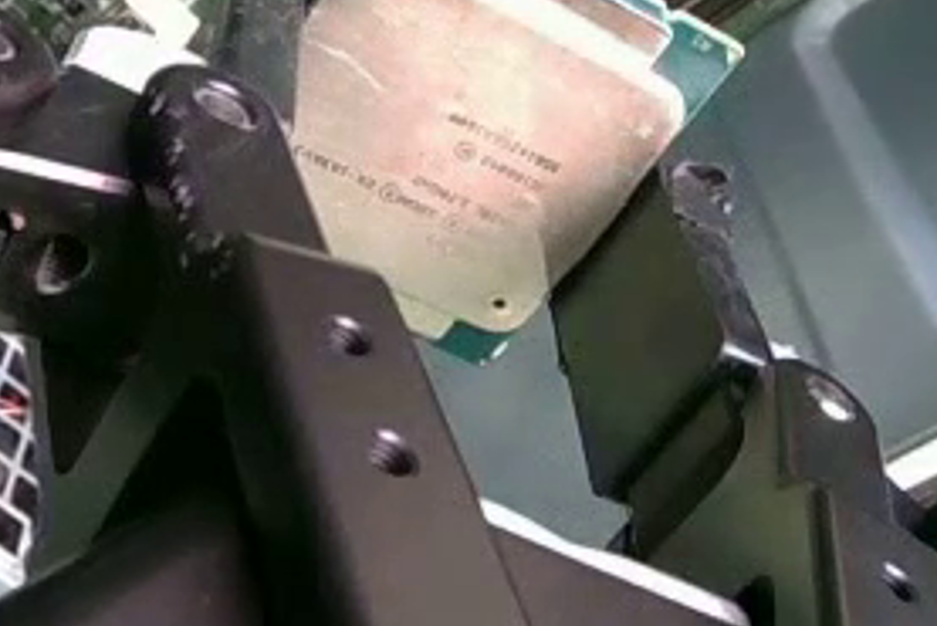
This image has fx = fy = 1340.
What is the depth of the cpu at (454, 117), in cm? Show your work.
Actual span ~ 4.1 cm
Endpoints: (303, 33), (616, 208)
Span in the image = sqrt((616 - 303)**2 + (208 - 33)**2) = 359 px
Depth = focal length * actual span / span in the image = 1340 * 4.1 / 359 = 15.3 cm
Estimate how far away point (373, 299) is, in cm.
9.3
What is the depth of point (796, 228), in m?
0.28
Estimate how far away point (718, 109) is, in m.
0.32
